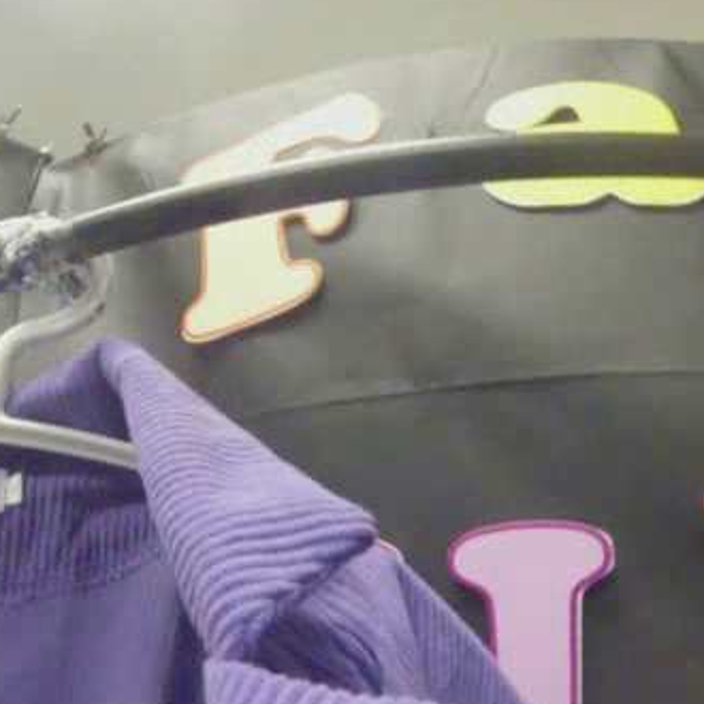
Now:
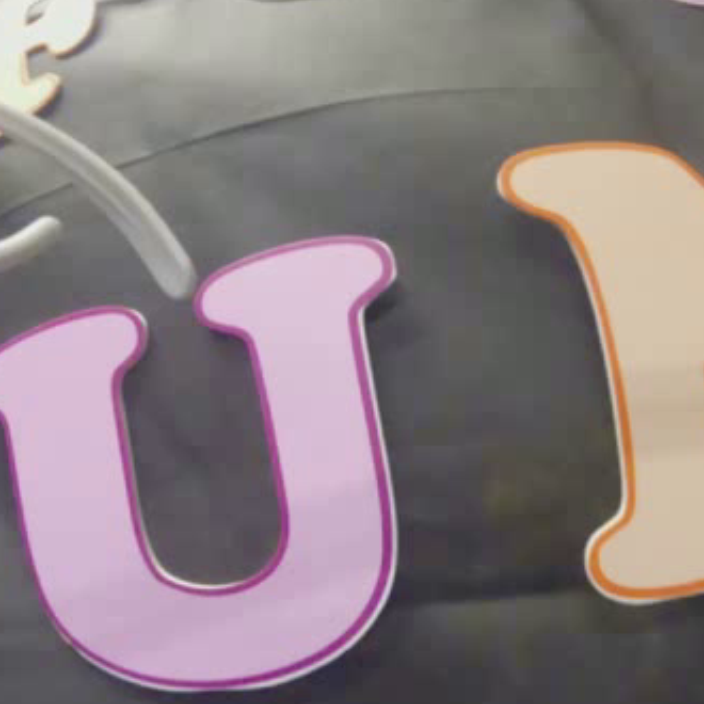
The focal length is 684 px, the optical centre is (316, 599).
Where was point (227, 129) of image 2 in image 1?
[483, 379]
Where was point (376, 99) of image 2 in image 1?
[612, 368]
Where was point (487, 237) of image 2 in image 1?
[687, 532]
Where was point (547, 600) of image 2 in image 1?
out of view
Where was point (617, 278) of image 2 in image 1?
out of view
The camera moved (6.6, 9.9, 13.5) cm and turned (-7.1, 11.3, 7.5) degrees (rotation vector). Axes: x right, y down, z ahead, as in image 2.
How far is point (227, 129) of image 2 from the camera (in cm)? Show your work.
Same point in image 1: (483, 379)
Lens distortion: too large to triangulate
Depth ≈ 37.6 cm
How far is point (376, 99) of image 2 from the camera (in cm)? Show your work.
Same point in image 1: (612, 368)
Lens distortion: too large to triangulate
Depth ≈ 35.2 cm
